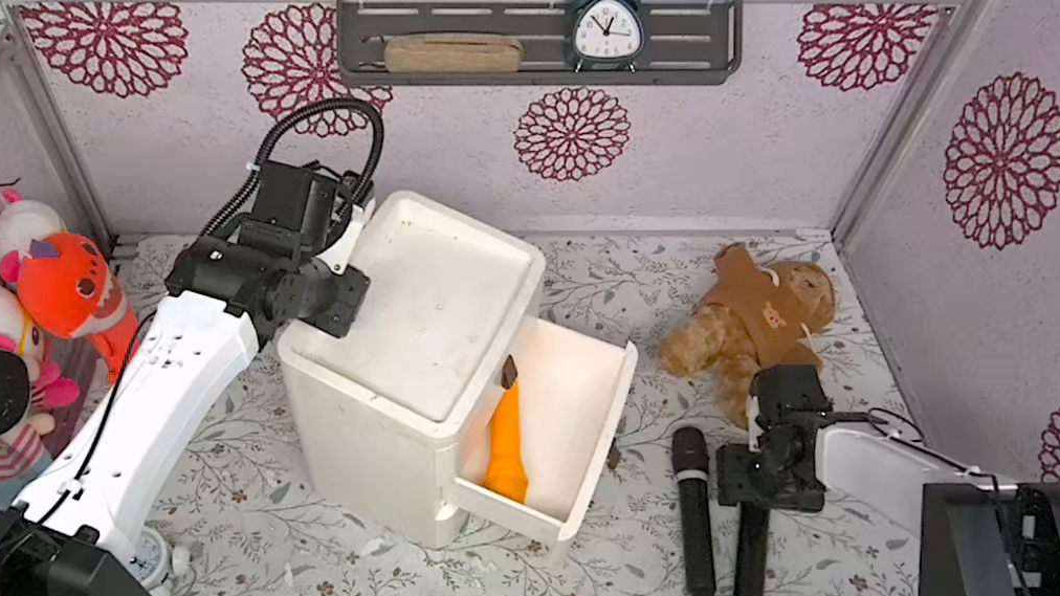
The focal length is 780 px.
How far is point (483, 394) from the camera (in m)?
0.76
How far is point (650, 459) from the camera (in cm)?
99.4
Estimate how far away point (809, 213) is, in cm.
126.3
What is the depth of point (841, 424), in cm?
68.1
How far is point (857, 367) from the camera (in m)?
1.09
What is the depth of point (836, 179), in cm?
120.0
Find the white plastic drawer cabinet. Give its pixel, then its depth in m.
(380, 415), 0.737 m
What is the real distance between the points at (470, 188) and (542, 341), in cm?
37.4
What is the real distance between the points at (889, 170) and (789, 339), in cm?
32.9
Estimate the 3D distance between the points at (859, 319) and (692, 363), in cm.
35.3
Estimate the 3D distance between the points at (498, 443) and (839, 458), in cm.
35.1
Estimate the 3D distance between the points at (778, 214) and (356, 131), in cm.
69.3
